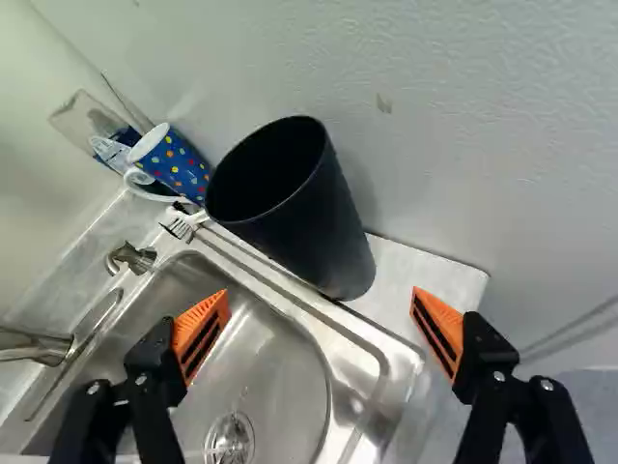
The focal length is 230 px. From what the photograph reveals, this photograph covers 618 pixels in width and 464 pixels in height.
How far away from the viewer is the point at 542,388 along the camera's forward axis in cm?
9.6

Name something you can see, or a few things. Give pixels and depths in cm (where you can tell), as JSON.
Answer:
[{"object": "clear bottle", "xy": [79, 121]}, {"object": "black cup", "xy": [319, 226], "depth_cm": 13.8}, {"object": "blue mug", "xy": [183, 165], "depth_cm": 38.3}, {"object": "steel sink", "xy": [275, 362], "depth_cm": 45.5}, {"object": "small brush", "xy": [182, 224], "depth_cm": 40.3}]

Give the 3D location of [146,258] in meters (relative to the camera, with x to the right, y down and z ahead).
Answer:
(-0.331, 0.031, 0.437)

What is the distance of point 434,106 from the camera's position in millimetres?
114

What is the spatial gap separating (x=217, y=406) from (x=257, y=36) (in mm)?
585

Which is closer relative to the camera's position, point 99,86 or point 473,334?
point 473,334

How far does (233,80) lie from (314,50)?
9.8 cm

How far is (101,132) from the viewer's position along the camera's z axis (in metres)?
0.370

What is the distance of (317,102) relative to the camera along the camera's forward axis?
157 millimetres

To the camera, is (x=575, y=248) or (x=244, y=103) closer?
(x=575, y=248)

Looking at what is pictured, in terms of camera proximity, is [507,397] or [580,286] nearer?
[507,397]

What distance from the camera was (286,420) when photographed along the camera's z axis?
0.403 meters

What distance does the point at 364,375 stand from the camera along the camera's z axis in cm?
21.2

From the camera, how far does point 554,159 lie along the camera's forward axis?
0.102 m

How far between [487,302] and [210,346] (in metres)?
0.286

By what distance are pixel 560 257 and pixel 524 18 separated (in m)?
0.144

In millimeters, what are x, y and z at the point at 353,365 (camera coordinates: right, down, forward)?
(33, 118, 219)

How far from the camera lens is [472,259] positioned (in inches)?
8.14
